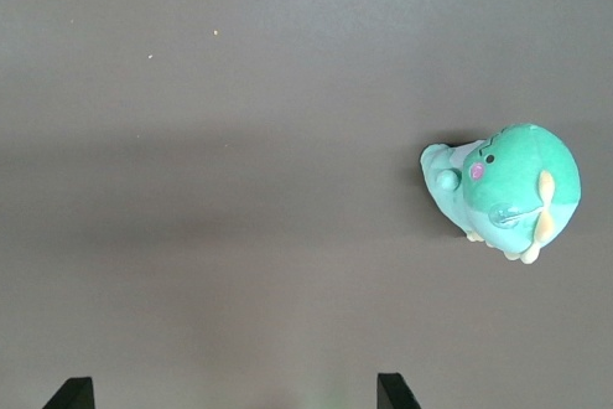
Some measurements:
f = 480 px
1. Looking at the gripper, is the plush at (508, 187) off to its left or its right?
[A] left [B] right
B
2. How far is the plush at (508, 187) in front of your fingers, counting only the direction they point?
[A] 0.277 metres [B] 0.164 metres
A
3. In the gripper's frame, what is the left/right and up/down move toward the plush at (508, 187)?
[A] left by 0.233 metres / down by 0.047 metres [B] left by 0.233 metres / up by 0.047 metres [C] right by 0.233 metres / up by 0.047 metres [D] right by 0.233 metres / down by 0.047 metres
C
